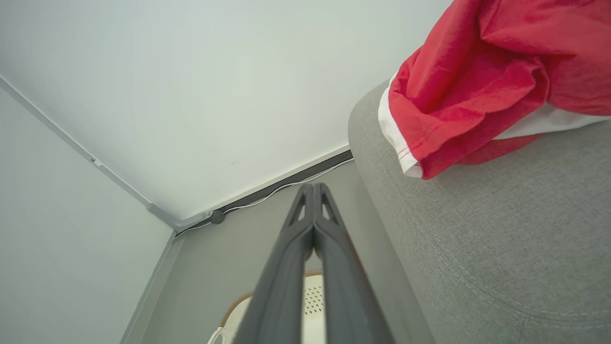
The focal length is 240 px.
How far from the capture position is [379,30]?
65.0 cm

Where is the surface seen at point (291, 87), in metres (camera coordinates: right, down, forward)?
(-0.041, -0.268, 0.737)

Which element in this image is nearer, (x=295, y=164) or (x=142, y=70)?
(x=142, y=70)

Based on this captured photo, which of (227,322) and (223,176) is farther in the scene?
(223,176)

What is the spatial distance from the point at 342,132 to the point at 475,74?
2.115 feet

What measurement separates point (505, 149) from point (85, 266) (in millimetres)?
1029

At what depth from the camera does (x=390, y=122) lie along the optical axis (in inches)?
8.44

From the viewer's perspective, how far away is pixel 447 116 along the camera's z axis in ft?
0.614

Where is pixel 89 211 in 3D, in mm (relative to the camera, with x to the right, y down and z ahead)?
(-713, 128, 762)

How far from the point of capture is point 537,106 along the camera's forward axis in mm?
161

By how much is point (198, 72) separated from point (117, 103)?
29.5cm

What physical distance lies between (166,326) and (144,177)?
0.536 m

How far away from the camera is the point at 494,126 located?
0.574 ft

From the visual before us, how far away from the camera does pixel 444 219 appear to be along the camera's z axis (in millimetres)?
225

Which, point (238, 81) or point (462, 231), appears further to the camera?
point (238, 81)

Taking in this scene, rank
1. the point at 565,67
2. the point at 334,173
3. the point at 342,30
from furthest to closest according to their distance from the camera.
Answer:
the point at 334,173
the point at 342,30
the point at 565,67

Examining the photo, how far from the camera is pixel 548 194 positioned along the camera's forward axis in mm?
178

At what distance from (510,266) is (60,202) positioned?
104.4cm

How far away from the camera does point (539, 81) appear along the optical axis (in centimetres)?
15.7

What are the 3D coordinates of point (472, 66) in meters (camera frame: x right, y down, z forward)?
(0.144, -0.091, 0.197)

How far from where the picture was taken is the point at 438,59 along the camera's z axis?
19.5cm

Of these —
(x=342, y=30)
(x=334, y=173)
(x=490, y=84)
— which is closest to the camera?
(x=490, y=84)
